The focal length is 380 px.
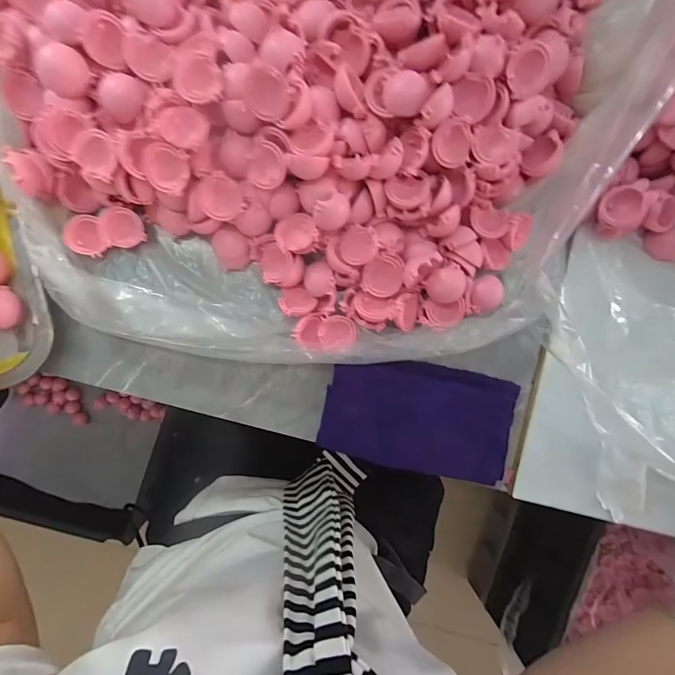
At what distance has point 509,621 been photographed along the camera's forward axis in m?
0.874

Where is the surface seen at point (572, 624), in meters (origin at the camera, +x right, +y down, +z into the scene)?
(0.478, 0.581, 0.777)

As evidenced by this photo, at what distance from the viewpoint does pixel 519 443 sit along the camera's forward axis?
327 millimetres

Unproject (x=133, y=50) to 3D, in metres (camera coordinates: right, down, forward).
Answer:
(-0.133, -0.188, 0.245)

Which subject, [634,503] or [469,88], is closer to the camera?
[469,88]

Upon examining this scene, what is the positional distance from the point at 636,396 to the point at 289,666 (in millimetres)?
328

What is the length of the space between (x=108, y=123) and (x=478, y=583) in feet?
4.222

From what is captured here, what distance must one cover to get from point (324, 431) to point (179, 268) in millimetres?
176

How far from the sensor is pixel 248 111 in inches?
9.54

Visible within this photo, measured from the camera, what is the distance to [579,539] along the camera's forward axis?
77.9cm

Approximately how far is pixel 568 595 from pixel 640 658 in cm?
58.8

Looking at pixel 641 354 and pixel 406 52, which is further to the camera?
pixel 641 354

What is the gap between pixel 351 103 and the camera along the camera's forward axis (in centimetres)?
24.5

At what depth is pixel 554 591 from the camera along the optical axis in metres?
0.808

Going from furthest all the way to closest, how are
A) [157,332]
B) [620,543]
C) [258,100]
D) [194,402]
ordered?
[620,543]
[194,402]
[157,332]
[258,100]

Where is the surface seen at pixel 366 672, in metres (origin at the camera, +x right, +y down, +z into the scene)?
(0.015, 0.176, 0.202)

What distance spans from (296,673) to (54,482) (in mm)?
948

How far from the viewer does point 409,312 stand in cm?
29.9

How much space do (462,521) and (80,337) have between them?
114.3 cm

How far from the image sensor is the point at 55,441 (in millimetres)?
888

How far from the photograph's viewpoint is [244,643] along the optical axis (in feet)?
0.657

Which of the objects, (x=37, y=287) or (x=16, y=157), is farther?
(x=37, y=287)

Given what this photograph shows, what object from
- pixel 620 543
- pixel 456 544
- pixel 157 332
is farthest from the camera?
pixel 456 544
